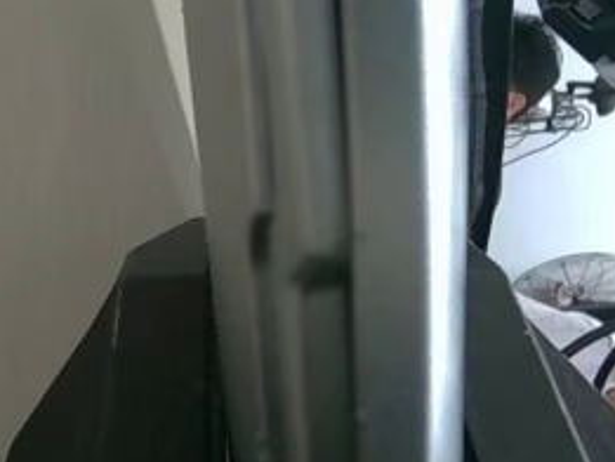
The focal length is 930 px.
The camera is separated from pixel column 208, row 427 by 0.064 metres.
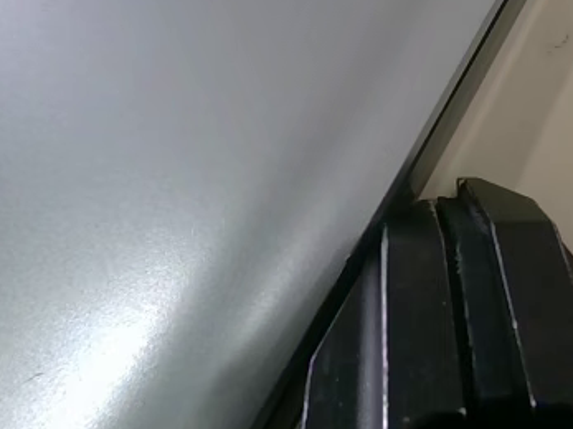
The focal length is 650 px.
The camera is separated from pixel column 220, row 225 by 0.087 metres.
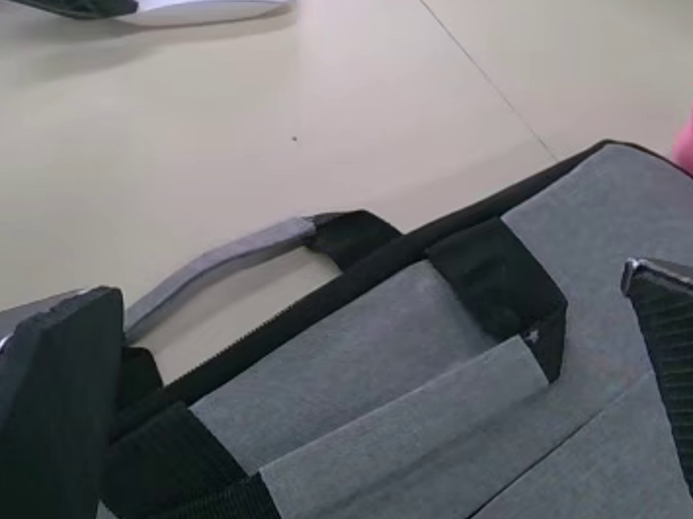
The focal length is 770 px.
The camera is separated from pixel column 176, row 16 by 0.421 metres.
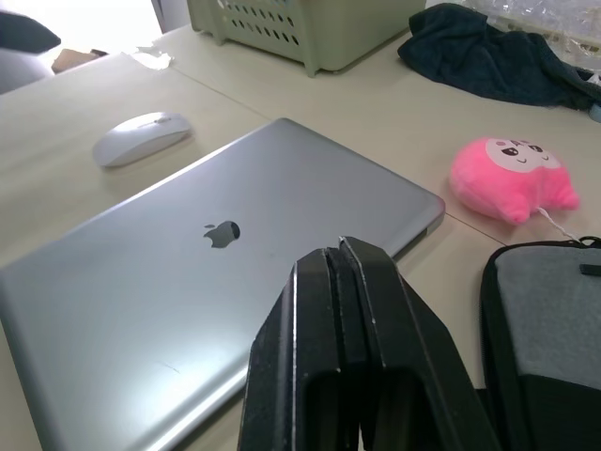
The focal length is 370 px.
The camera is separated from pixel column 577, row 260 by 0.253 metres.
